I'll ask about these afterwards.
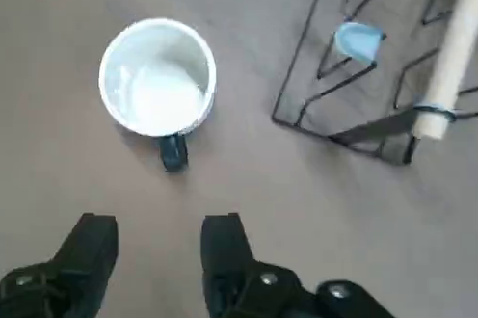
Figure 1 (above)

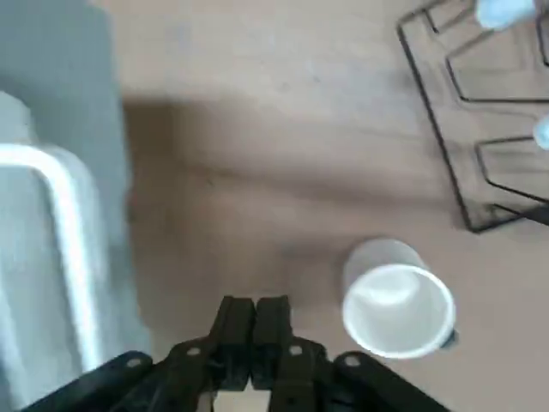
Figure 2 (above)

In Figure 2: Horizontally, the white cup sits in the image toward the right.
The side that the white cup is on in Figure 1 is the left.
